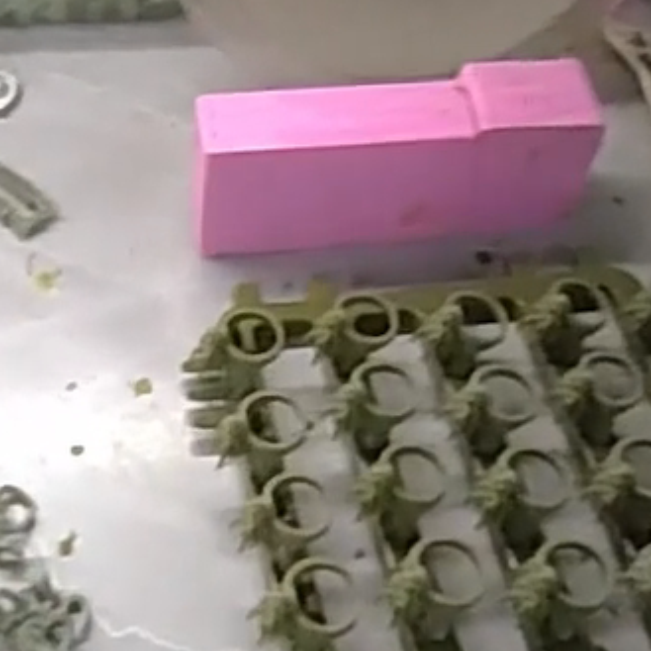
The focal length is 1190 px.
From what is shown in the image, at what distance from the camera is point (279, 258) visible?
513 mm

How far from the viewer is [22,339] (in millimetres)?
471

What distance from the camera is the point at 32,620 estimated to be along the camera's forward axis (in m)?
0.407

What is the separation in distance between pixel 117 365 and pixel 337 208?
109 millimetres

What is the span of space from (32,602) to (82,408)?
0.079 metres

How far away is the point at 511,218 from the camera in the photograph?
0.516m

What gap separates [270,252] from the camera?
50.2 cm

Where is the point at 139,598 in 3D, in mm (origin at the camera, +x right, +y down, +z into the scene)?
(-66, 94, 427)

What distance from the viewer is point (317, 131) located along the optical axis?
0.460 metres

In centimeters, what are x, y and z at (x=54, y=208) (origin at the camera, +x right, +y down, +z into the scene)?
(-11.6, -5.0, 50.0)

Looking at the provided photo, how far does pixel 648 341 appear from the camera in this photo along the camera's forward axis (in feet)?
1.590

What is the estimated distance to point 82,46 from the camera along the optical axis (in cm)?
56.5

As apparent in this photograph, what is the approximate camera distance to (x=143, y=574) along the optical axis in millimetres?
432

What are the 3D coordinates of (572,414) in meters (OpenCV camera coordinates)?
(0.090, 0.032, 0.454)
